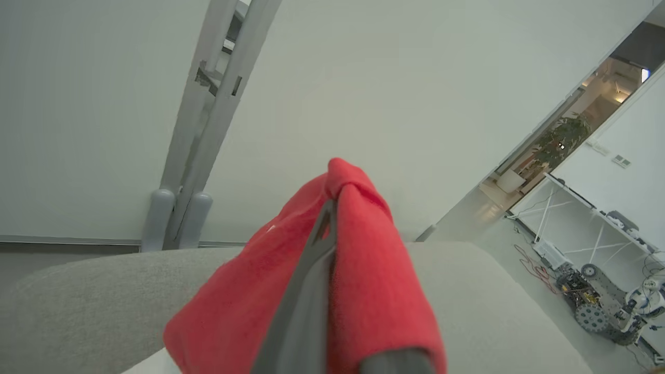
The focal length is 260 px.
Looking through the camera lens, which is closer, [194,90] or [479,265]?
[194,90]

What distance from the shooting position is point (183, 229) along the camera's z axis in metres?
0.569

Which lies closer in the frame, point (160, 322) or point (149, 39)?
point (160, 322)

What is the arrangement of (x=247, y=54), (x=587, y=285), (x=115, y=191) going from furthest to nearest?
(x=587, y=285) → (x=115, y=191) → (x=247, y=54)

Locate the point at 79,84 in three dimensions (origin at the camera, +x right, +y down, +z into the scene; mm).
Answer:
(-349, -141, 333)

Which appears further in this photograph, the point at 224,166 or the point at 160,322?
the point at 224,166

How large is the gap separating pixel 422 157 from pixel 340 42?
1.457ft

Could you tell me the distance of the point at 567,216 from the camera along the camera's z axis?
2752 mm

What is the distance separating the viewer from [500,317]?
0.524m

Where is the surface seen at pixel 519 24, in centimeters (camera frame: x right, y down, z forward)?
(42.6, -36.8, 55.9)

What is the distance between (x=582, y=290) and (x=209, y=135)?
307.1 centimetres

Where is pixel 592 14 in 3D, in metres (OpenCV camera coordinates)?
(0.684, -0.454, 0.624)

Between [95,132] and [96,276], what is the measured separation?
26.5 cm

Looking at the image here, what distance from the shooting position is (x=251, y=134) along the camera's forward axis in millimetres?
496

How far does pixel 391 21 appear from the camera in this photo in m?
0.449

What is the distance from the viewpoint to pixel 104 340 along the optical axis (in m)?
0.198

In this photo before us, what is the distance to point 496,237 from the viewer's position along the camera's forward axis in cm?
247.5

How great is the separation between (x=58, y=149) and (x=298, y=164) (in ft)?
1.348

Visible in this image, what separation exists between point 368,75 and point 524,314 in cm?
67.9

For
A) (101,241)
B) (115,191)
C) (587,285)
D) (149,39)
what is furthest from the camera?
(587,285)

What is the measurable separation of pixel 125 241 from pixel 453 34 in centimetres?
84.5

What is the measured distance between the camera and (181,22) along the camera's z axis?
1.108 feet

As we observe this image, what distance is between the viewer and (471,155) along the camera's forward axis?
0.880 meters
